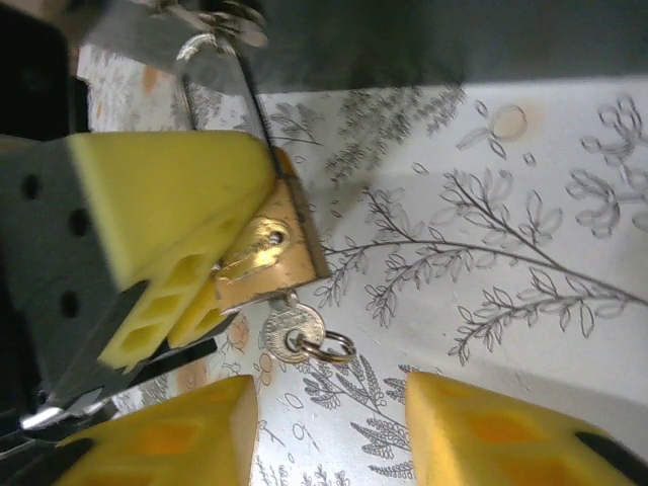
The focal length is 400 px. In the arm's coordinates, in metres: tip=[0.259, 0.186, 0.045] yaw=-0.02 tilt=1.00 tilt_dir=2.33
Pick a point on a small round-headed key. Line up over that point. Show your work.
Small round-headed key: pixel (292, 329)
Where the gripper would land: (416, 378)
Gap right in the picture ≈ -0.006 m
Gap up in the picture ≈ 0.015 m
Picture right, in the arm's axes = (cos(yaw), sin(yaw)) = (cos(-0.02), sin(-0.02)) = (1.000, -0.020)
Picture up, in the arm's axes = (-sin(yaw), cos(yaw)) = (0.020, 1.000)
Move = gap right × picture right + gap up × picture up = -0.006 × (1.000, -0.020) + 0.015 × (0.020, 1.000) = (-0.006, 0.015) m
Goal = tip + move = (0.259, 0.186) + (-0.006, 0.015) = (0.253, 0.201) m
Distance to move = √((-0.006)² + 0.015²) = 0.016 m
Lined up already (within 0.02 m)? 0.016 < 0.02, so yes
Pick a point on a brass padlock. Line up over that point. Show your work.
Brass padlock: pixel (268, 253)
Where the gripper would land: (416, 378)
Gap right in the picture ≈ -0.002 m
Gap up in the picture ≈ 0.032 m
Picture right, in the arm's axes = (cos(yaw), sin(yaw)) = (cos(-0.02), sin(-0.02)) = (1.000, -0.020)
Picture up, in the arm's axes = (-sin(yaw), cos(yaw)) = (0.020, 1.000)
Move = gap right × picture right + gap up × picture up = -0.002 × (1.000, -0.020) + 0.032 × (0.020, 1.000) = (-0.001, 0.032) m
Goal = tip + move = (0.259, 0.186) + (-0.001, 0.032) = (0.258, 0.218) m
Distance to move = √((-0.001)² + 0.032²) = 0.032 m
Lined up already (within 0.02 m)? 0.032 ≥ 0.02, so no
